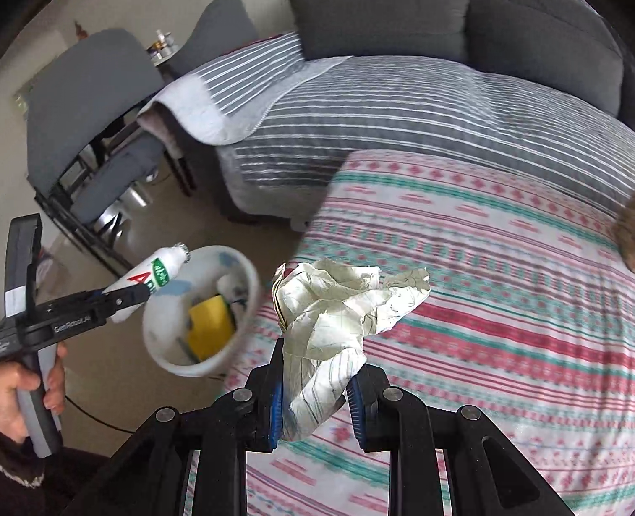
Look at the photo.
closer one (the spot at (364,110), the spot at (469,323))	the spot at (469,323)
range the spot at (372,73) to the spot at (454,237)	46 cm
distant one of the spot at (372,73), the spot at (454,237)	the spot at (372,73)
